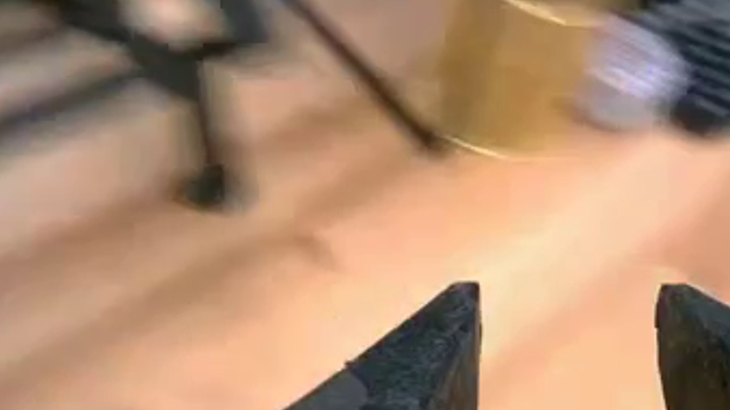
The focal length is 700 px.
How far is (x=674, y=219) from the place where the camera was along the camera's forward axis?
35.8 cm

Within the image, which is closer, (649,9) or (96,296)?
(96,296)

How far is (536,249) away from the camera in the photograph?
1.116ft

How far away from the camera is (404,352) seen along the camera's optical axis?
7.9 cm

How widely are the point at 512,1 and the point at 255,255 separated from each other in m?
0.160

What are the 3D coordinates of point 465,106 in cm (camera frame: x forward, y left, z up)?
(35.9, -5.3, 5.1)

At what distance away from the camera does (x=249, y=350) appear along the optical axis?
30.1cm

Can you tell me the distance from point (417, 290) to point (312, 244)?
53 mm

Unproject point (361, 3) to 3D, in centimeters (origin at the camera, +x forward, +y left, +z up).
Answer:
(42.4, 0.0, 12.1)

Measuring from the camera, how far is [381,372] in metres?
0.075

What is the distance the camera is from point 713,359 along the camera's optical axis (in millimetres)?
73

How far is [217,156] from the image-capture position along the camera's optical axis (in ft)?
1.025

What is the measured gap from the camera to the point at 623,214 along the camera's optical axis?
0.356 meters

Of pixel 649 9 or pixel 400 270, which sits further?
pixel 649 9

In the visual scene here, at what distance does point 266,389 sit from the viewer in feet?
0.960

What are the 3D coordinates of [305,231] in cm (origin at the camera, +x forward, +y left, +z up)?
(33.5, 2.6, -1.2)

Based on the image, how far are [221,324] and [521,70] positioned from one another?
0.576ft

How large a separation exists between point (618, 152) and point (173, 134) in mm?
235

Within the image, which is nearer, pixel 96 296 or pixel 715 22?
pixel 96 296

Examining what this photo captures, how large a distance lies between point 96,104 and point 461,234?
18.8cm

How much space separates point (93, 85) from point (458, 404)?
33.0 centimetres
